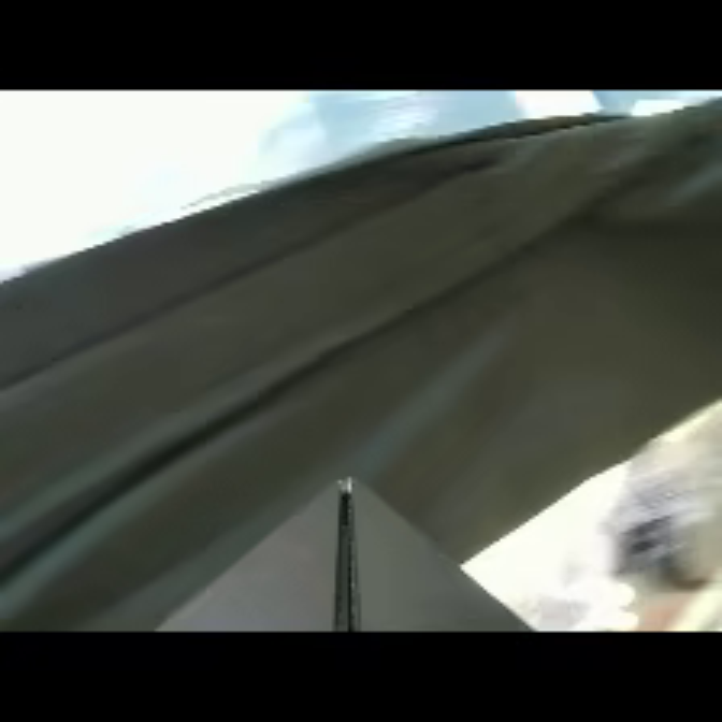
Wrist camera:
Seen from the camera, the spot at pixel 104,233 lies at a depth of 41.0cm.
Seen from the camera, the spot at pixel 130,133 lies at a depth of 42.4cm.
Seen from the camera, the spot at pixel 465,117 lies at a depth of 48.1cm.
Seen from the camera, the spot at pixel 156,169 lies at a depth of 42.4cm.
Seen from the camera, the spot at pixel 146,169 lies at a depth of 42.3cm.
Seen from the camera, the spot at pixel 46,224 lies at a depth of 40.4cm.
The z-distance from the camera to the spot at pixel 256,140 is 44.2cm.
